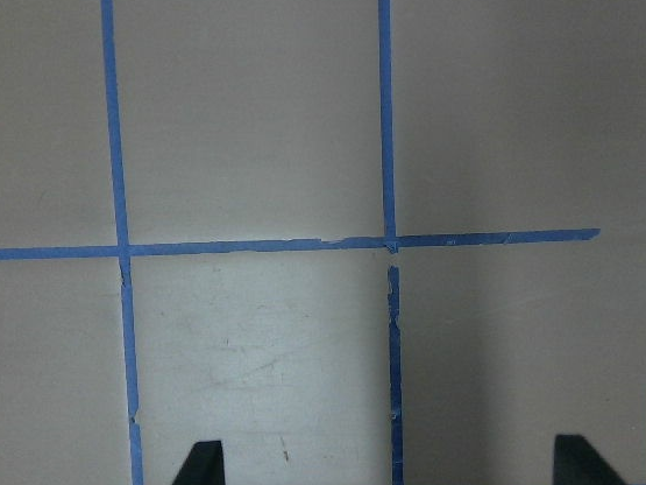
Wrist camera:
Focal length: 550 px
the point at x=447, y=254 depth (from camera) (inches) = 18.9
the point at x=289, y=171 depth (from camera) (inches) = 18.9
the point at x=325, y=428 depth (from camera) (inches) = 19.7
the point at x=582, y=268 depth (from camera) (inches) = 18.7
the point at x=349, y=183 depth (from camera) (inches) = 18.8
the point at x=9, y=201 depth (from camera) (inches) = 19.5
